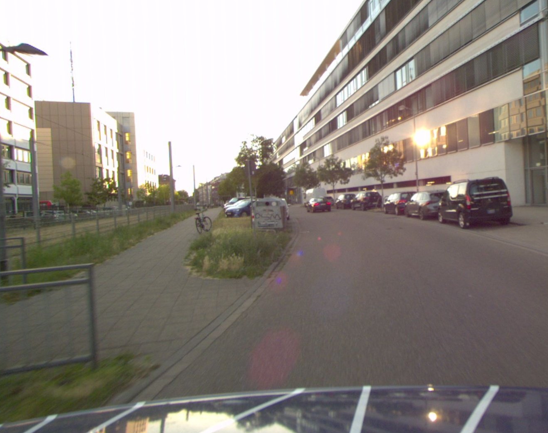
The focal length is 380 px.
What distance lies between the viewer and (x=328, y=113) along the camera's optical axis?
59.3 metres

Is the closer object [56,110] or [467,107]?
[467,107]

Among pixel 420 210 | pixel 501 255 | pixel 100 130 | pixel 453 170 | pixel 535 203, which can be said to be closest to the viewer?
pixel 501 255

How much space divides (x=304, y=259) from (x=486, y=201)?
677cm

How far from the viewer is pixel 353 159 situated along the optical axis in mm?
48709

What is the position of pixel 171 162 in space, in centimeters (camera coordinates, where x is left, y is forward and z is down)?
(776, 3316, -444)

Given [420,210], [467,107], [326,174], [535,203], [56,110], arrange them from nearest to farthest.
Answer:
[420,210]
[535,203]
[467,107]
[326,174]
[56,110]

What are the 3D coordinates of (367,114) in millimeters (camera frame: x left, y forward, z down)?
(-11053, 42618, -12010)

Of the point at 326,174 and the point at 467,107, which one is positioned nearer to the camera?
the point at 467,107

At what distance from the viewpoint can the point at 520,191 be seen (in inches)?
792

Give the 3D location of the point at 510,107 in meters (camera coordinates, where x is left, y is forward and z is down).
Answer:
(-14.08, 19.77, -6.51)

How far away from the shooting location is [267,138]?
96.0 feet

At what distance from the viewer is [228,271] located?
356 inches

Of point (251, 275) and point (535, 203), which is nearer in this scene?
point (251, 275)

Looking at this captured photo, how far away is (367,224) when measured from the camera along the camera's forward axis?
19.4 m

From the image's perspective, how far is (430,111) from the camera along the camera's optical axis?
2800 centimetres

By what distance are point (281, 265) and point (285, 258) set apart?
1.20m

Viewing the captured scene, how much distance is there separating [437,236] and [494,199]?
7.81ft

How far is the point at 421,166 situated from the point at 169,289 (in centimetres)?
2739

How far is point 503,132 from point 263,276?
62.1ft

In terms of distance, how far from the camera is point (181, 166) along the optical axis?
109ft

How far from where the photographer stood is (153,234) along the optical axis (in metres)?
19.7

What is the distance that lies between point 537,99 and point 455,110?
773 centimetres
